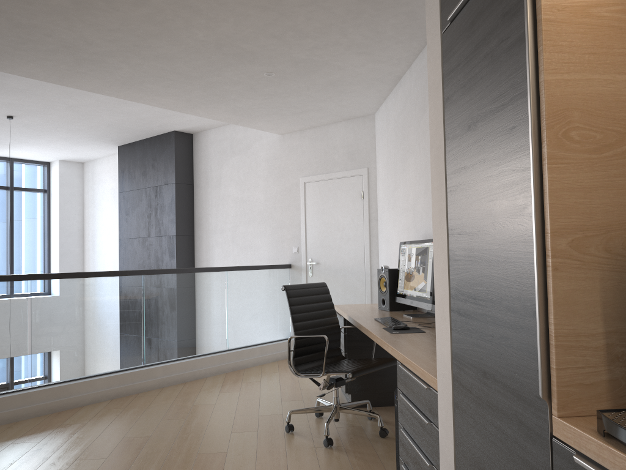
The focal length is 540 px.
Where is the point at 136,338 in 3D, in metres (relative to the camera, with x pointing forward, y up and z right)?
(4.97, -0.95, -1.62)

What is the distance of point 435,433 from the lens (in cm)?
192

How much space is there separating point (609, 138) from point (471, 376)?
0.76m

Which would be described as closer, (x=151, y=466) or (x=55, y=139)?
(x=151, y=466)

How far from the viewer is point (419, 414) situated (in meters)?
2.07

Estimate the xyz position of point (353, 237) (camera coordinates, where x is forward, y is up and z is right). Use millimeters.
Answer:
(5988, -30, 442)

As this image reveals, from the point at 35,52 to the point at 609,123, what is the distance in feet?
13.0

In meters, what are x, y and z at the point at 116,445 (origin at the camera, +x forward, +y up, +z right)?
(3.50, -1.36, -1.27)

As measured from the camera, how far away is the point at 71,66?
4.20 meters

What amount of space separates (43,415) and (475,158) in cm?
405

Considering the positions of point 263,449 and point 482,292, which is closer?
point 482,292

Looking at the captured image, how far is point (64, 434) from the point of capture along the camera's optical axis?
375 cm

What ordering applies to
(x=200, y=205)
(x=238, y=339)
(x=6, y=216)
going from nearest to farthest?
(x=238, y=339)
(x=200, y=205)
(x=6, y=216)

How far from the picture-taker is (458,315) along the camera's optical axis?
5.46ft

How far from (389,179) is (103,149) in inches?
217

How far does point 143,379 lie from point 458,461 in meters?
3.84

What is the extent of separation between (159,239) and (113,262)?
190 centimetres

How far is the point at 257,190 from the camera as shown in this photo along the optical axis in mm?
6987

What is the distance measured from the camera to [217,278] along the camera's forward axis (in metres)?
5.73

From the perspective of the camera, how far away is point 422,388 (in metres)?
2.08

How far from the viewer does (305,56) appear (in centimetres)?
410

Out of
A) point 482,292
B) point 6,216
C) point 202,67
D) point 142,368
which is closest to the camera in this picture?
point 482,292

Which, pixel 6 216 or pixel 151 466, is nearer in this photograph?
pixel 151 466
